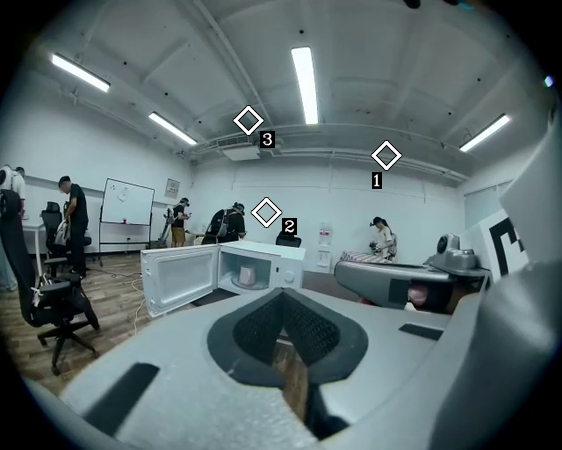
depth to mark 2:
3.20 m
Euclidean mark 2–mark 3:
2.21 m
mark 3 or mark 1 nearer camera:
mark 1
